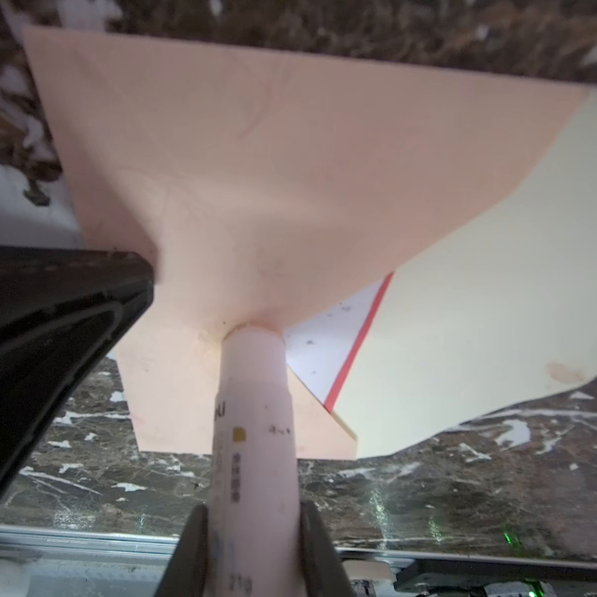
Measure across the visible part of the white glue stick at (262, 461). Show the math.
Real span ≈ 2.3 cm
Endpoints: (213, 461), (296, 461)
Apparent span = 296 − 213 = 83 px
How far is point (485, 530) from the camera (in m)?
0.246
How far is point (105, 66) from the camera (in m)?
0.069
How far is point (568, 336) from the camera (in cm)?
11.6
